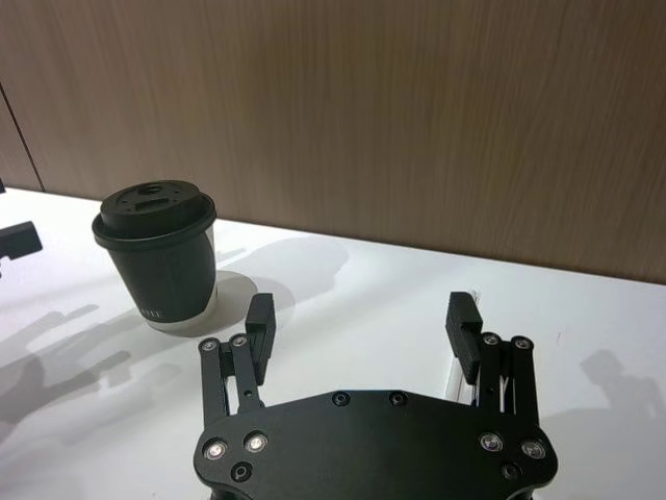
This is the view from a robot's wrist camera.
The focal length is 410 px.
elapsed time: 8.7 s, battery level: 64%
(1) Camera distance of the point at x=454, y=377, in millimeters? Digits only.
Solution: 290
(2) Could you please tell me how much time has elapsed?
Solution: The elapsed time is 8.7 s.
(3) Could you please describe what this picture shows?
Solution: A black two-fingered gripper is held open over a white surface, with a dark lidded cup to the left and a brown wood-grain panel behind.
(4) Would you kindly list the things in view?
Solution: Lidded cup, black gripper, white surface, wood-grain panel, shadows
(5) What's the distance to the surface at x=404, y=255 from the camera position, in millimeters? Digits only.
Solution: 425
(6) Checking: how far is the surface at x=210, y=165 from my camera right now, in millimeters? Digits only.
Solution: 471
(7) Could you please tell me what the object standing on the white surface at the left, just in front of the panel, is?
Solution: It is a dark cup with a black lid.
